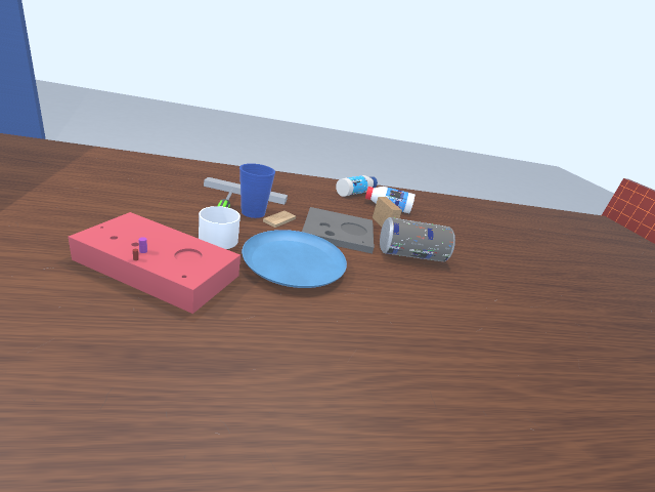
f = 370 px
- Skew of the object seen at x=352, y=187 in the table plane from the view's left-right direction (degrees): 45
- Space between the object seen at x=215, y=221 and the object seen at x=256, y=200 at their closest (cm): 7.1
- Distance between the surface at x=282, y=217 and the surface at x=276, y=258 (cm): 14.9
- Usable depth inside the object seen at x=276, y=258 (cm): 1.2
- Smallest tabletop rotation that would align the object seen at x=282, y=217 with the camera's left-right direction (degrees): 57
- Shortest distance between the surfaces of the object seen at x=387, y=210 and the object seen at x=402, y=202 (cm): 5.2
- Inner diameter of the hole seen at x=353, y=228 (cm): 5.3
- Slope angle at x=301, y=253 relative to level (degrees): 0
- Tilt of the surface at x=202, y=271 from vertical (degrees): 90
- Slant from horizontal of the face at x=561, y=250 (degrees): 0
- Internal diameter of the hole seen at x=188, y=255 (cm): 3.5
